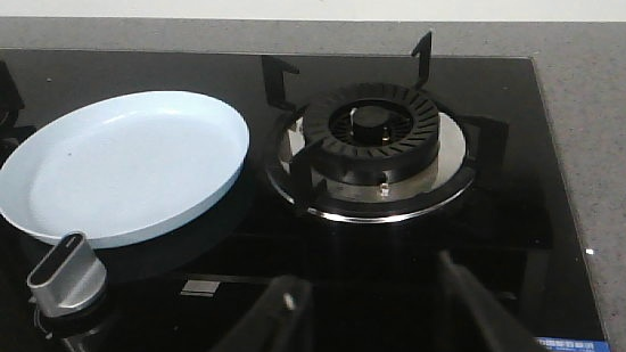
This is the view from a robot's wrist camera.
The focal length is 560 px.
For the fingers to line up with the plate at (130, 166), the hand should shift 19.2 centimetres to the left.
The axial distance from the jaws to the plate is 32.5 centimetres.
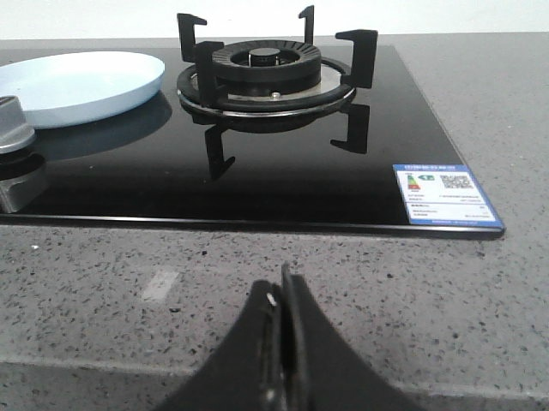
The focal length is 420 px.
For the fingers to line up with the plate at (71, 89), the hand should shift 20.8 centimetres to the left.
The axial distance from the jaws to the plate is 34.3 centimetres.
